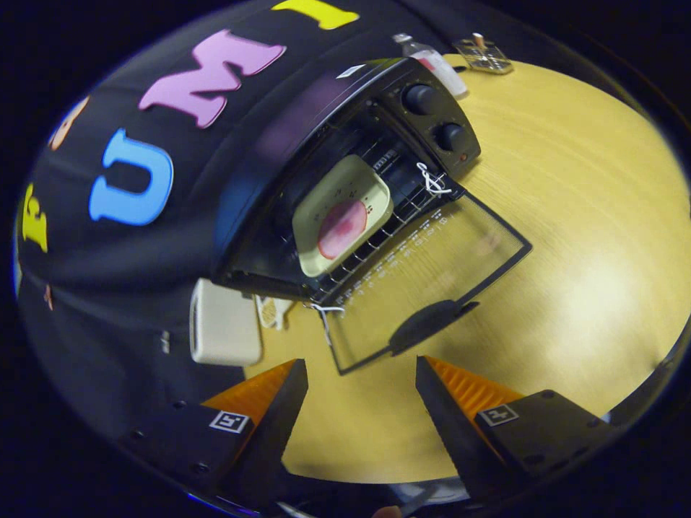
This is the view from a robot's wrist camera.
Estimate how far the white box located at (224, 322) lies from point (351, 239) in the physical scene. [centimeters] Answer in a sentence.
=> The straight-line distance between point (351, 239) and the white box located at (224, 322) is 41.9 cm.
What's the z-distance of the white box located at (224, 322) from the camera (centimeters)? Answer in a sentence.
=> Measured from the camera, the white box located at (224, 322) is 49.6 cm away.
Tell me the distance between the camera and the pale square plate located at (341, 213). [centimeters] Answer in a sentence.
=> The scene depth at the pale square plate located at (341, 213) is 30.0 cm.
